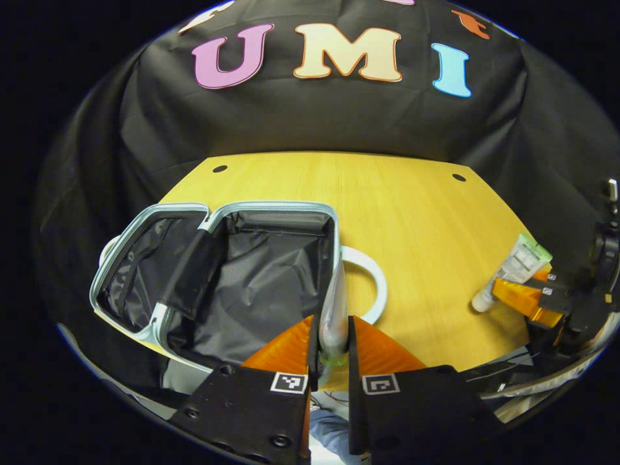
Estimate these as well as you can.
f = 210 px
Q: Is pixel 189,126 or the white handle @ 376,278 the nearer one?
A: The white handle @ 376,278, I think.
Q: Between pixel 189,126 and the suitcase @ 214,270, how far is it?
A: My estimate is 66.7 centimetres.
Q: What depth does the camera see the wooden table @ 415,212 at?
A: Roughly 43.8 centimetres.
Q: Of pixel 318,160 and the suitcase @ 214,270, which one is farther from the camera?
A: Pixel 318,160, it's more distant.
